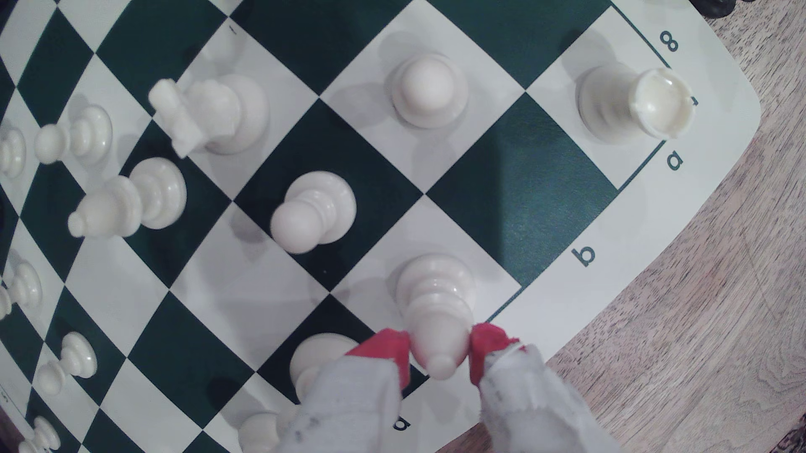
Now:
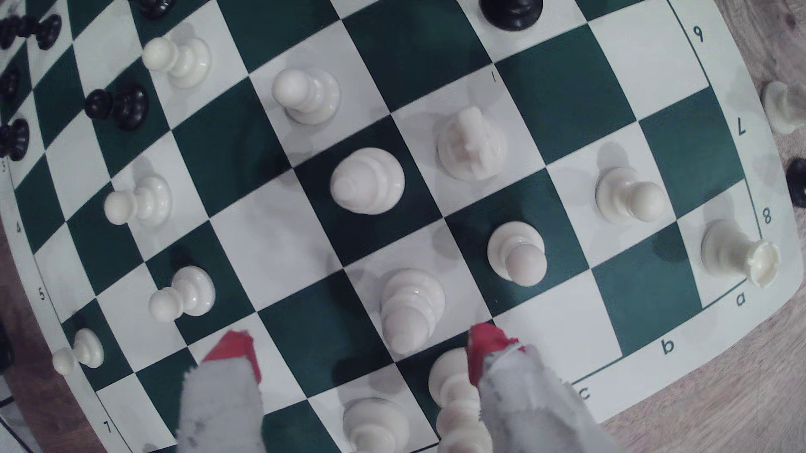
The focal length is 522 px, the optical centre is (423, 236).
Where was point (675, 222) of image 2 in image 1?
[524, 93]
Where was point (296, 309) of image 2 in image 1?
[160, 344]
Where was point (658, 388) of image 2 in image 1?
[597, 311]
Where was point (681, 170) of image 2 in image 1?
[507, 27]
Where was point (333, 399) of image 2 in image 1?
[232, 423]
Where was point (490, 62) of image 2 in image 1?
[225, 16]
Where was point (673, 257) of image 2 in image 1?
[541, 140]
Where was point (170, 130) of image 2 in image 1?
[22, 218]
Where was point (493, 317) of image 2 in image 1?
[336, 291]
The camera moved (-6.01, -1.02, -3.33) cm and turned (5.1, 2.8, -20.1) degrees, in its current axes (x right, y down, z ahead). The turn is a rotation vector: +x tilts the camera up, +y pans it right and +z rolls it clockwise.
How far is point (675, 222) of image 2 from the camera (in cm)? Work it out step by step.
In image 1: (524, 93)
Lens distortion: too large to triangulate
Estimated depth ≈ 16.4 cm
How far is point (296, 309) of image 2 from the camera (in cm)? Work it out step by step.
In image 1: (160, 344)
Lens distortion: too large to triangulate
Estimated depth ≈ 17.6 cm
